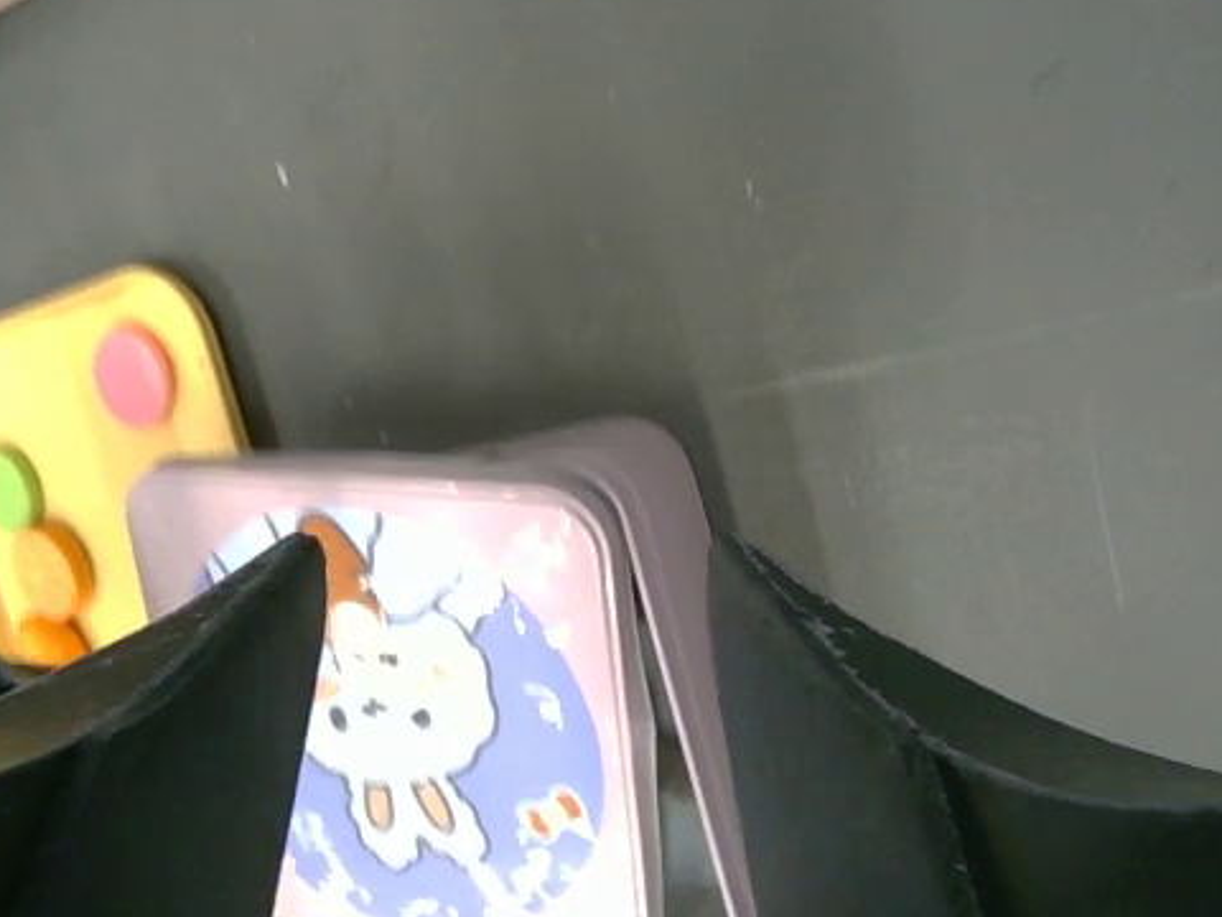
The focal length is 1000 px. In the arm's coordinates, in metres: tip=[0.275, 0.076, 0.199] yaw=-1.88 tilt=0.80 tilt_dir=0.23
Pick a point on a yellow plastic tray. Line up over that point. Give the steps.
Yellow plastic tray: pixel (11, 383)
Spot straight below the gripper: (799, 378)
Error right in the picture ≈ -0.371 m
Error up in the picture ≈ -0.032 m
Picture right, in the arm's axes = (cos(yaw), sin(yaw)) = (cos(-1.88), sin(-1.88)) = (-0.304, -0.953)
Picture up, in the arm's axes = (-sin(yaw), cos(yaw)) = (0.953, -0.304)
Move = error right × picture right + error up × picture up = -0.371 × (-0.304, -0.953) + (-0.032) × (0.953, -0.304) = (0.082, 0.363) m
Target = tip + move = (0.275, 0.076) + (0.082, 0.363) = (0.357, 0.439) m
Distance to move = √(0.082² + 0.363²) = 0.372 m
Already lined up (within 0.02 m)? 0.372 ≥ 0.02, so no
